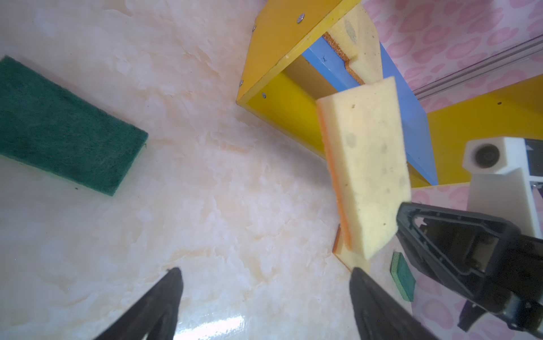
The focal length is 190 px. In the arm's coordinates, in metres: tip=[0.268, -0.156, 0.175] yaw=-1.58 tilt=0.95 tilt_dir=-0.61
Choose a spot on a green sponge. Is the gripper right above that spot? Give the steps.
Green sponge: pixel (59, 135)
Going straight down, the gripper lands at: (172, 250)
Offset right in the picture: about -0.109 m
Offset up in the picture: about 0.097 m
Picture right, in the arm's axes = (cos(yaw), sin(yaw)) = (cos(-1.58), sin(-1.58)) = (-0.009, -1.000)
Picture up, in the arm's axes = (-sin(yaw), cos(yaw)) = (1.000, -0.009)
Move = offset right * picture right + offset up * picture up = -0.109 * (-0.009, -1.000) + 0.097 * (1.000, -0.009) = (0.098, 0.108) m
New position = tip + move = (0.268, -0.156) + (0.098, 0.108) = (0.366, -0.048) m
Distance to move = sqrt(0.098^2 + 0.108^2) = 0.146 m
Lined up (within 0.02 m)? 0.146 >= 0.02, so no
